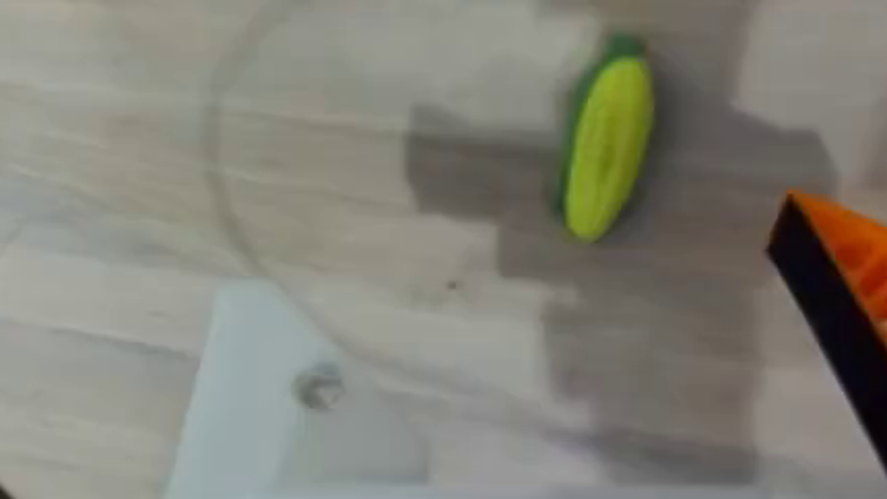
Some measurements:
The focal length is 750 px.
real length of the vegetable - 10.2 cm.
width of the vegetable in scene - 3.5 cm.
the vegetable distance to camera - 32.2 cm.
